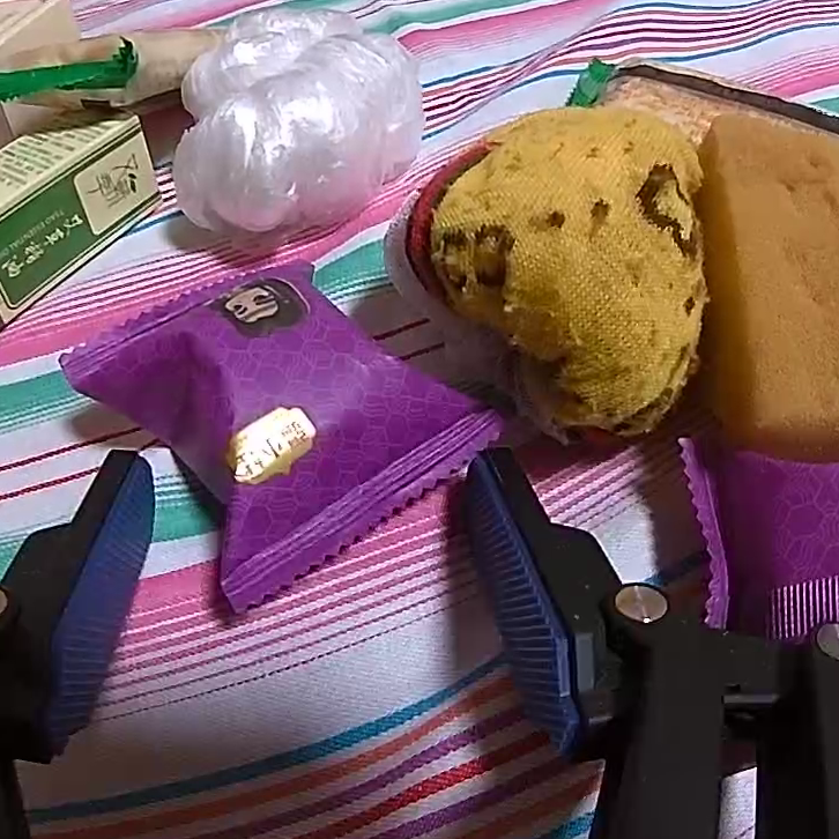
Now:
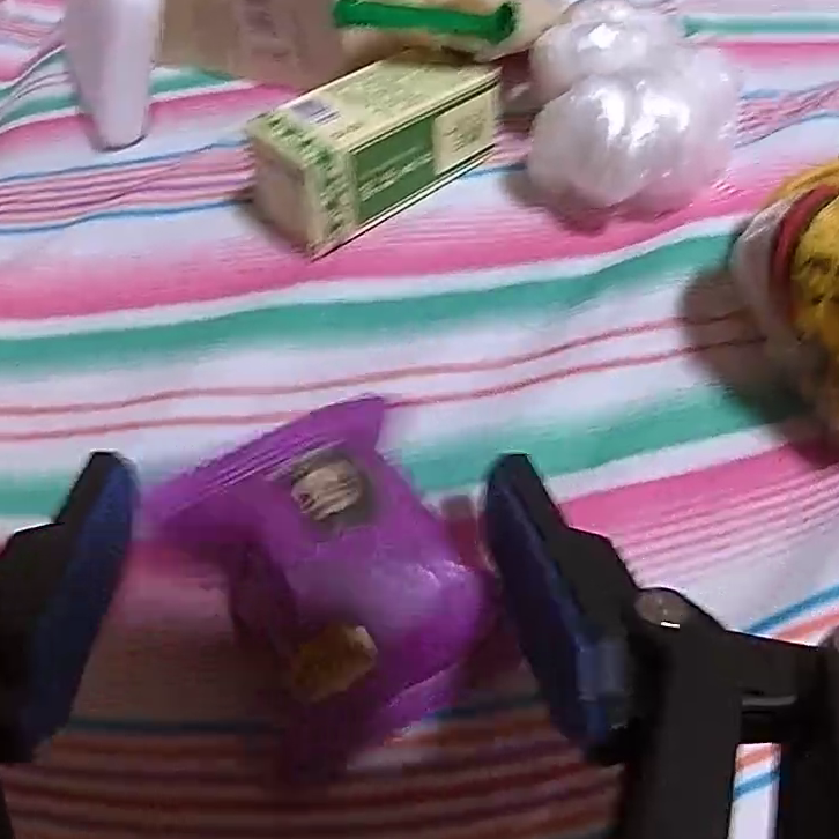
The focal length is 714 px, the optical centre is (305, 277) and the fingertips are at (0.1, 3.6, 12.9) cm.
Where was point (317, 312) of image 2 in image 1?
out of view
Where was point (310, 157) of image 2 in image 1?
out of view
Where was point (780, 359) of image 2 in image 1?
[461, 361]
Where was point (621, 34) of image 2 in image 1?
[273, 44]
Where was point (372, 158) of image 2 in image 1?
[6, 234]
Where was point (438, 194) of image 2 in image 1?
[104, 256]
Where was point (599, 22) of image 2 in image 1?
[246, 37]
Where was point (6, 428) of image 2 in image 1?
out of view
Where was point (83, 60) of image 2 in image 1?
out of view
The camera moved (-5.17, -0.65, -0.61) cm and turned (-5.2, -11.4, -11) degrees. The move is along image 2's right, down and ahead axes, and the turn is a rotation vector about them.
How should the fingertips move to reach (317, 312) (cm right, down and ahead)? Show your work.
Same point in image 1: out of view, so can't triangulate
Estimated depth ≈ 17.6 cm
Right of the camera = (x - centre x) × depth / focal length = (317 - 305) × 17.6 / 714 = 0.3 cm
Down from the camera = (y - centre y) × depth / focal length = (312 - 277) × 17.6 / 714 = 0.9 cm
From the fingertips = (right, down, depth) - fingertips = (0.3, 0.9, 17.6) - (0.1, 3.6, 12.9) = (0.2, -2.7, 4.7) cm
If I closed now, would that point be between the fingertips? no
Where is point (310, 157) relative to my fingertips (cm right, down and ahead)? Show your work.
Same point in image 1: out of view, so can't triangulate
Estimated depth ≈ 17.1 cm
Right of the camera = (x - centre x) × depth / focal length = (310 - 305) × 17.1 / 714 = 0.1 cm
Down from the camera = (y - centre y) × depth / focal length = (157 - 277) × 17.1 / 714 = -2.9 cm
From the fingertips = (right, down, depth) - fingertips = (0.1, -2.9, 17.1) - (0.1, 3.6, 12.9) = (0.0, -6.5, 4.2) cm
If I closed now, would that point be between the fingertips? no
